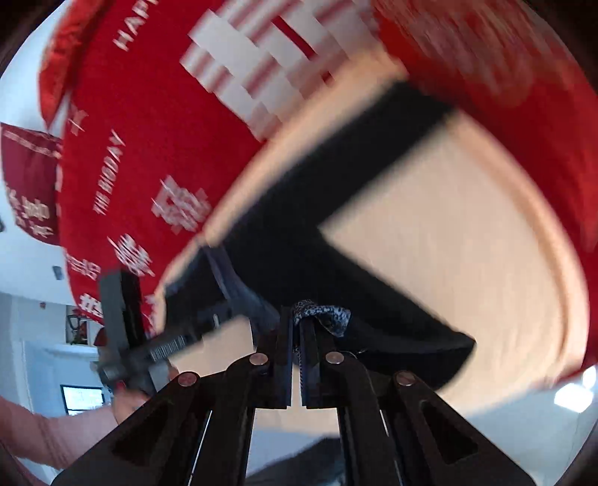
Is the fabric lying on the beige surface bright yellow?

No, the fabric lying on the beige surface is black.

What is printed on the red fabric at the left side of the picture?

White lettering and designs

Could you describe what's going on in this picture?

A black gripper holds part of a dark piece of fabric above a pale beige surface, where more black fabric is laid out. Red fabric with printed designs surrounds the surface. On the left, a hand holds another black device, with a bright room behind it.

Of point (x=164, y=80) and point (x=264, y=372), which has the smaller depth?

point (x=264, y=372)

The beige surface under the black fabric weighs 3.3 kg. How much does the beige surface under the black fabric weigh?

The beige surface weighs 3.3 kg.

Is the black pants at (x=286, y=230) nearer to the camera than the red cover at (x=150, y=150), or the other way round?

the black pants

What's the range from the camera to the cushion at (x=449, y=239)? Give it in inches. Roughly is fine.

about 7 inches

